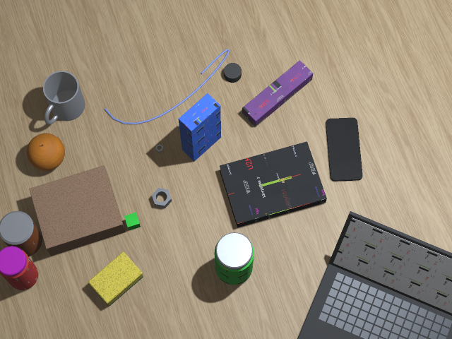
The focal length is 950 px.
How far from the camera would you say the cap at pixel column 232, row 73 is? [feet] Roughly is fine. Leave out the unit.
7
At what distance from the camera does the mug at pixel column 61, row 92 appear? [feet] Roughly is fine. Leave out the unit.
7
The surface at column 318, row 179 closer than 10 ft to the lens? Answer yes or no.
yes
